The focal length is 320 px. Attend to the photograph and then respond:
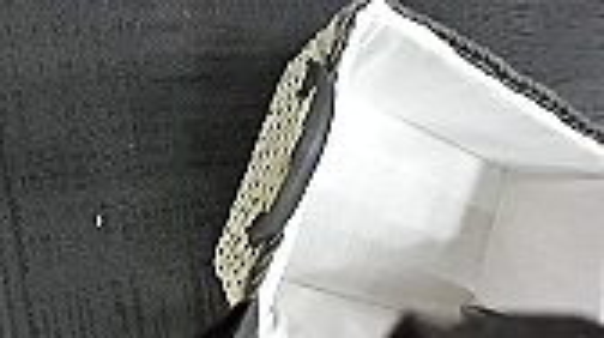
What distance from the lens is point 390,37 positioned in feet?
0.889

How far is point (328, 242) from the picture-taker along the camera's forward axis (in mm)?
416

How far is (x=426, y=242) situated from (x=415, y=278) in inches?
2.09

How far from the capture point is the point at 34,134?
12.86 inches

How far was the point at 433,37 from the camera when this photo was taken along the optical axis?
26.5 centimetres

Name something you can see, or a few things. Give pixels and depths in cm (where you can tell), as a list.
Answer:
- dark loop handle [296, 152]
- basket [422, 181]: 45.7 cm

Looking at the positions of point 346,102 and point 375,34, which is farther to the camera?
point 346,102

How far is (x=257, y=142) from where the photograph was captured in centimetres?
38.9

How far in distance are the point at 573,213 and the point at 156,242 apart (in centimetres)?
49.3

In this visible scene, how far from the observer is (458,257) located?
47.2cm

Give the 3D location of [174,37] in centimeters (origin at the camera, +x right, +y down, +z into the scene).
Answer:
(-14.2, -16.2, 37.0)

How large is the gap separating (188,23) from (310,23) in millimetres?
154

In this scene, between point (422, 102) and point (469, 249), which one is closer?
point (422, 102)

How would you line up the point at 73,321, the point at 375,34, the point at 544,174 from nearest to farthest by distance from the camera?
the point at 375,34
the point at 73,321
the point at 544,174

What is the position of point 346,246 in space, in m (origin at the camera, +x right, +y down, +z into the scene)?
(0.065, 0.090, 0.424)

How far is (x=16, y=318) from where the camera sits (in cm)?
32.1

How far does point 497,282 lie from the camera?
1.453 feet

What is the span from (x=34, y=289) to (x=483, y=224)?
0.568m
